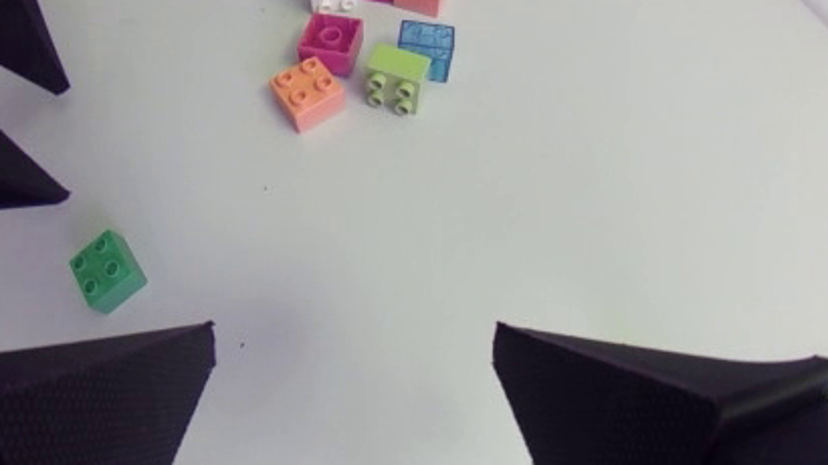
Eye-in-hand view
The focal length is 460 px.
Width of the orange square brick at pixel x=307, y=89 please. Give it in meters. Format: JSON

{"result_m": 0.031}

